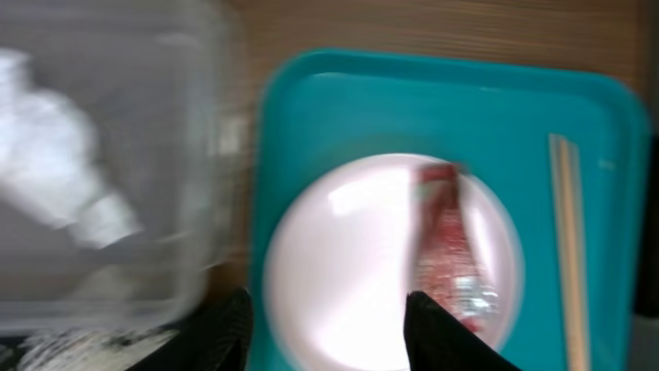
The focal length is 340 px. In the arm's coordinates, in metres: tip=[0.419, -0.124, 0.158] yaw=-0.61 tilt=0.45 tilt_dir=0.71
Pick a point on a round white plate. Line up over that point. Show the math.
Round white plate: at (340, 263)
Where the gripper would land: (304, 229)
Gap right in the image ≈ 0.028 m
Gap up in the image ≈ -0.027 m
Image right, in the arm's axes = (cos(yaw), sin(yaw)) = (cos(-0.61), sin(-0.61)) = (0.820, -0.573)
Image up, in the arm's axes = (-sin(yaw), cos(yaw)) = (0.573, 0.820)
Move = gap right × image right + gap up × image up = 0.028 × (0.820, -0.573) + (-0.027) × (0.573, 0.820) = (0.007, -0.038) m
Goal = tip + move = (0.419, -0.124) + (0.007, -0.038) = (0.426, -0.162) m
Length of the move = √(0.007² + (-0.038)²) = 0.039 m
Lined up already (within 0.02 m)? 0.039 ≥ 0.02, so no
